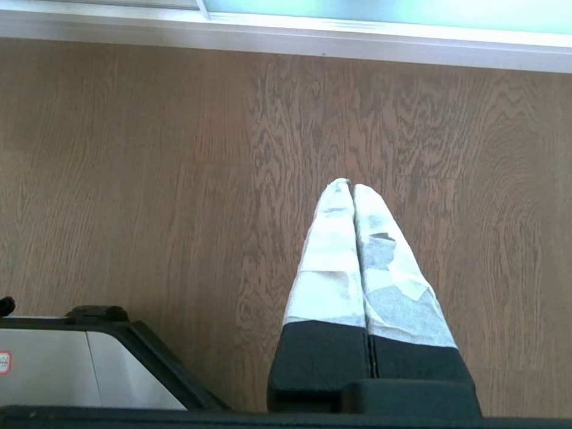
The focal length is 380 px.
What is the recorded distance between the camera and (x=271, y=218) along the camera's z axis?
0.699 m

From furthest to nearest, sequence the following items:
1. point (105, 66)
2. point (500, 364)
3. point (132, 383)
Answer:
point (105, 66), point (500, 364), point (132, 383)

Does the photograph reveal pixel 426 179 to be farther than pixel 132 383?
Yes

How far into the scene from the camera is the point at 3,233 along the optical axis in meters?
0.724

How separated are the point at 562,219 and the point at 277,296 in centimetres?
54.1

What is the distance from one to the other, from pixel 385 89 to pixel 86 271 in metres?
0.640

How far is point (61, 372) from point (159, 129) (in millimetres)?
455

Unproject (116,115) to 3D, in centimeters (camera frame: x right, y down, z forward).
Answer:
(-31.8, -18.7, 74.7)

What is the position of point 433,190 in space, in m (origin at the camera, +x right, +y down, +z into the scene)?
(0.272, -0.044, 0.687)

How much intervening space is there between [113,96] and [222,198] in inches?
11.51

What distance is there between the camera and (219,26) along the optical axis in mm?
694

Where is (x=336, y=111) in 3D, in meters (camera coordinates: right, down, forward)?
(0.096, -0.195, 0.721)

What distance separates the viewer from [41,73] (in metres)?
0.769

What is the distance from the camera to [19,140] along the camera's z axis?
29.54 inches

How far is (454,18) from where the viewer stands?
61.6cm

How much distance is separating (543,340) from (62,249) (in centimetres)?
87.3

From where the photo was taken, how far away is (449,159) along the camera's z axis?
693 mm

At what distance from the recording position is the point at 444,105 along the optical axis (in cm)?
70.8

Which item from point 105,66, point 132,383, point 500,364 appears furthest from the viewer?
point 105,66

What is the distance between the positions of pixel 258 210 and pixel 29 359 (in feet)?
1.287

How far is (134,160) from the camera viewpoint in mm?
731
